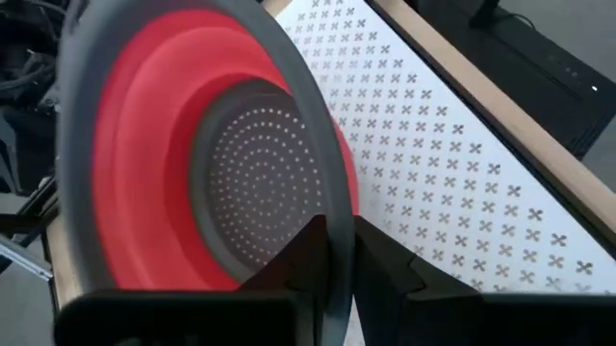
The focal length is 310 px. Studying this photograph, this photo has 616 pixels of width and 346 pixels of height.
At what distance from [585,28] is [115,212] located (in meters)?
1.107

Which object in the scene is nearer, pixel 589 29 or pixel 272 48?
pixel 272 48

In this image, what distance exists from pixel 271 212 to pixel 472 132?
129mm

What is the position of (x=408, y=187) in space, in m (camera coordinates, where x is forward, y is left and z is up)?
(0.200, -0.064, -0.008)

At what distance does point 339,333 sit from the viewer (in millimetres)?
91

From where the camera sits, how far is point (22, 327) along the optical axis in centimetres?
62.0

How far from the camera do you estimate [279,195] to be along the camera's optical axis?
156 mm

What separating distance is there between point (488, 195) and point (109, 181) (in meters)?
0.215

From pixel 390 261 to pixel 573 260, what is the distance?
14.4cm

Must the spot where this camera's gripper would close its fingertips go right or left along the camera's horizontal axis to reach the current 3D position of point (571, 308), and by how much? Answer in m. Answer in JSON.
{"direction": "right", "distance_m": 0.019}

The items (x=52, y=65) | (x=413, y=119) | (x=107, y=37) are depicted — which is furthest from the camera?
(x=52, y=65)

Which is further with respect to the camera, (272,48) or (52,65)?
(52,65)

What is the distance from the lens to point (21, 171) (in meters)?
0.289

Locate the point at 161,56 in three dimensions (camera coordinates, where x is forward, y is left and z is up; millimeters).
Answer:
(154, 73, 59)

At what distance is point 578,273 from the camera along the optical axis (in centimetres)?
15.4

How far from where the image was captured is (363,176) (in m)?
0.215

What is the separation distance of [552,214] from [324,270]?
150 millimetres

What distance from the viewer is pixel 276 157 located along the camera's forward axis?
0.155 m

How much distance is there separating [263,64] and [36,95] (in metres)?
0.301

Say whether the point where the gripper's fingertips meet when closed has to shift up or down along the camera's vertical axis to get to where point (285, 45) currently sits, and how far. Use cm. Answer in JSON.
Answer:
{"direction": "up", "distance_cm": 5.7}

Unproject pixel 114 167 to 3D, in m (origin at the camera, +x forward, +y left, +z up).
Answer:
(0.174, 0.109, 0.004)

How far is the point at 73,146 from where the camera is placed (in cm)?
16.6

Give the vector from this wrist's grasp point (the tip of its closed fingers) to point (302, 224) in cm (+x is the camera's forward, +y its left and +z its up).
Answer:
(4.1, 1.3, -0.5)

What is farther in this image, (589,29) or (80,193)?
(589,29)

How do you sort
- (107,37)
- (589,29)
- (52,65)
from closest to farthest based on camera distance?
(107,37), (52,65), (589,29)

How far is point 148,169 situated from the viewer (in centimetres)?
17.8

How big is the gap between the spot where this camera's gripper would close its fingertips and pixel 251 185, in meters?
0.069
